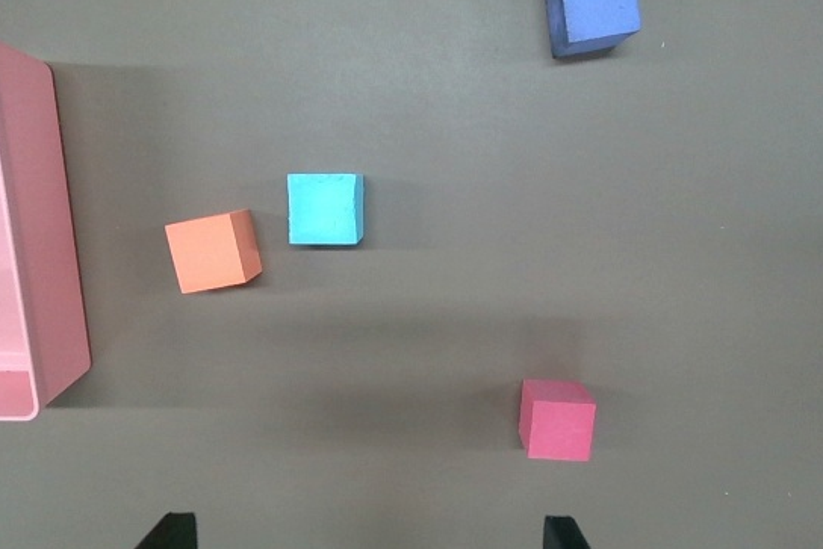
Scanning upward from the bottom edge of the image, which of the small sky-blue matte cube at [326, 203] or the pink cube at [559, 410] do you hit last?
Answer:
the small sky-blue matte cube
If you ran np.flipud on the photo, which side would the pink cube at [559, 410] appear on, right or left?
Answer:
right
